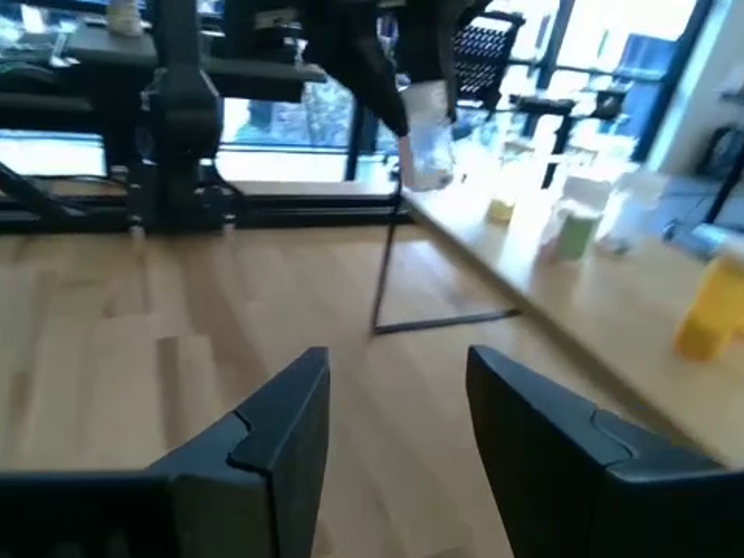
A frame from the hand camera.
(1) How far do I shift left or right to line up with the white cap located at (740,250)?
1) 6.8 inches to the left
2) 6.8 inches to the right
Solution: 2
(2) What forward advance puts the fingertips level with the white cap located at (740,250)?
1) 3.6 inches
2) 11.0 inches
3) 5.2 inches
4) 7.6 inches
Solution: 3
